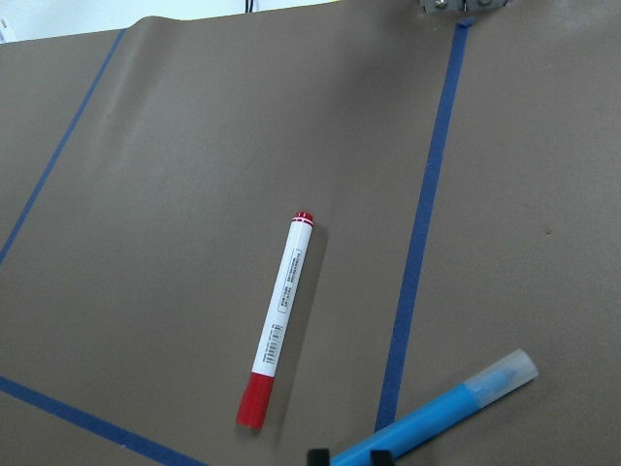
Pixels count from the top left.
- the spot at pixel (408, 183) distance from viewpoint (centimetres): 31.4
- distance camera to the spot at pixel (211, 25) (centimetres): 47.9
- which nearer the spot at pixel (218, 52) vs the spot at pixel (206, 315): spot at pixel (206, 315)
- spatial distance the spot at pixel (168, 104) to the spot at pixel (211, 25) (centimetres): 10.4
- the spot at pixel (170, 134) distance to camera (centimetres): 42.9
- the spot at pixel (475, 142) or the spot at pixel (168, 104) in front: spot at pixel (475, 142)
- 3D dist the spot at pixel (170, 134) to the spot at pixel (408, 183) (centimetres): 24.0
